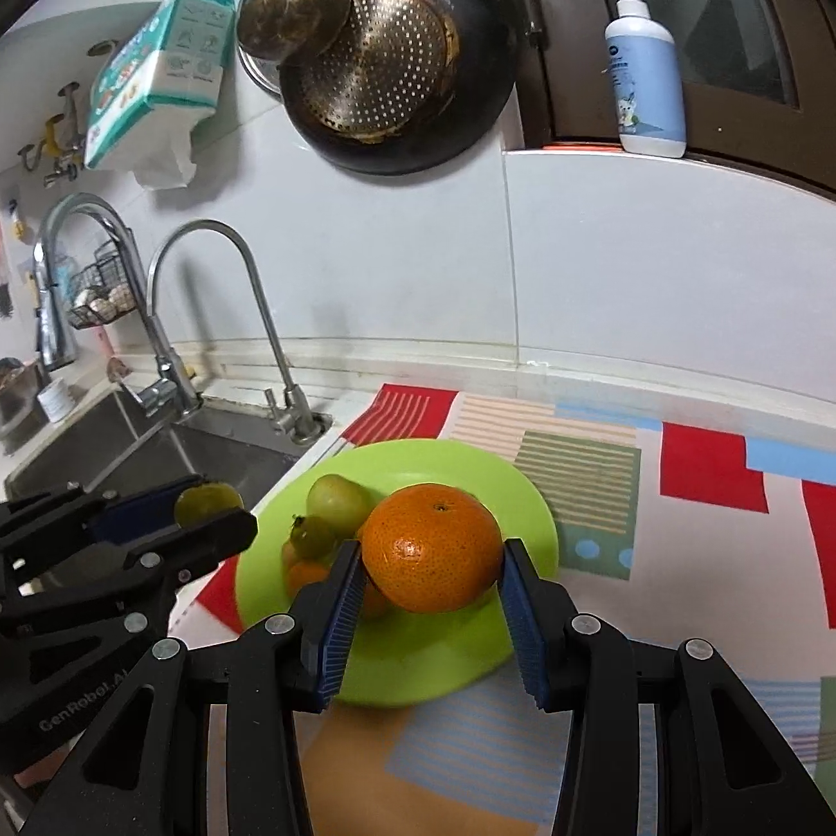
> With the camera at the origin and axes x right, y down, z forward, what are the coordinates of the metal faucet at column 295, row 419 in cm?
(-14.7, -2.5, 41.1)
